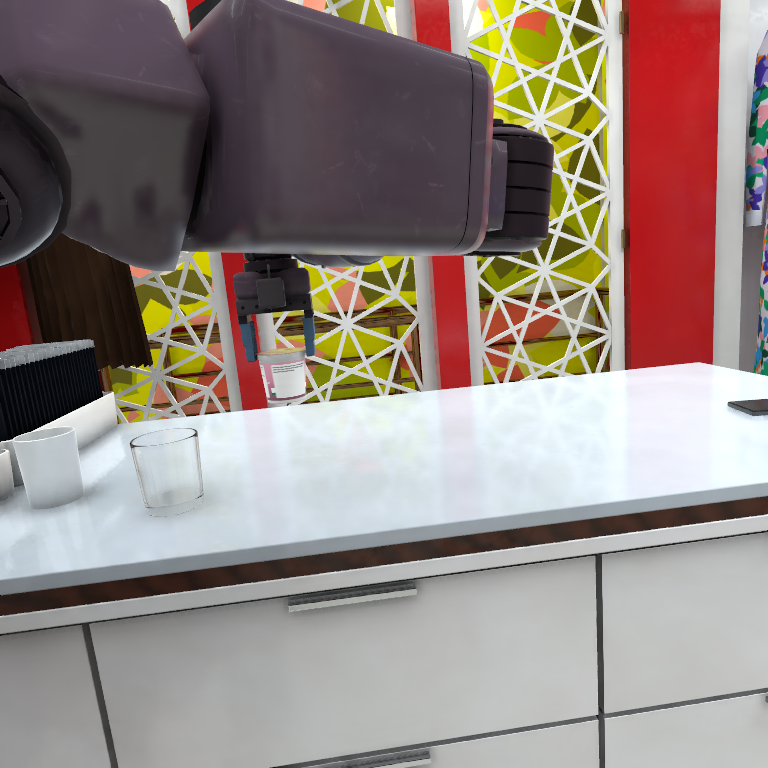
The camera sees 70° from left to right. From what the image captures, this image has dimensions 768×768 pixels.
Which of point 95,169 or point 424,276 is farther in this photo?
point 424,276

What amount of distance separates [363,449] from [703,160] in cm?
162.8

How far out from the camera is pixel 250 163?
228 millimetres

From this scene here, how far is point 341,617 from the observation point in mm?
605

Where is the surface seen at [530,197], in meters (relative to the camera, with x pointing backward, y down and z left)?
(-0.426, -0.145, -0.114)

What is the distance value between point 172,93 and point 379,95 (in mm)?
91

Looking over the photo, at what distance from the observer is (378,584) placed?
1.981 feet

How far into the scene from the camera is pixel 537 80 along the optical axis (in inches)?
103.01

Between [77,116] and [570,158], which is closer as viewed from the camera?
[77,116]

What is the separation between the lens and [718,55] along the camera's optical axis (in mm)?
1723

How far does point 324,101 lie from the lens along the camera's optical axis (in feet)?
0.782

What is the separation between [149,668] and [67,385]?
638 millimetres

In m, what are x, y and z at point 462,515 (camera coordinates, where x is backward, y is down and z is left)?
(-0.599, 0.144, -0.086)

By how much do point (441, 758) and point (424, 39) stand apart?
5.634 feet

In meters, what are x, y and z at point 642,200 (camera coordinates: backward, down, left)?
(-1.779, -0.596, -0.840)

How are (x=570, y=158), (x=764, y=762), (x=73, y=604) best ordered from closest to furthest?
(x=73, y=604) → (x=764, y=762) → (x=570, y=158)

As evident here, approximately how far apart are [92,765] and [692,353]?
1961 mm

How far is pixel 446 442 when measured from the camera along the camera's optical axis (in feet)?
2.850

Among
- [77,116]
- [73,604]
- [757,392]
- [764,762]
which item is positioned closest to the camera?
[77,116]

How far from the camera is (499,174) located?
0.407m

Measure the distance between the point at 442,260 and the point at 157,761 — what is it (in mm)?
1419

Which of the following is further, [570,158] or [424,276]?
[570,158]

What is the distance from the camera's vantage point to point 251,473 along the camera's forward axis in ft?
2.634
